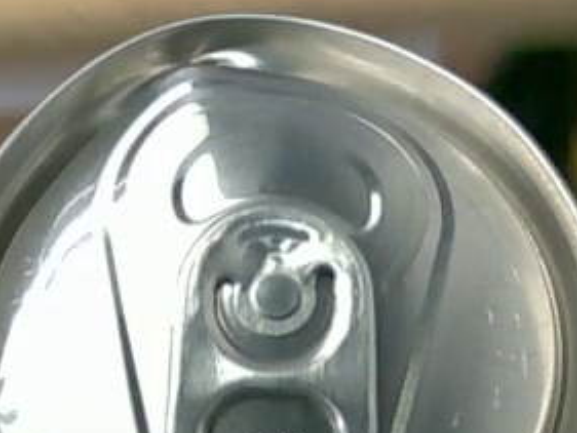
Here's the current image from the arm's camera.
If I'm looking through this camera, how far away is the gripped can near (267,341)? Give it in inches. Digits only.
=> 3.5
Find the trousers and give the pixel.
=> Not visible.
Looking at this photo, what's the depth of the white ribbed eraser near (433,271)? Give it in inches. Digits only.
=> White ribbed eraser not visible.
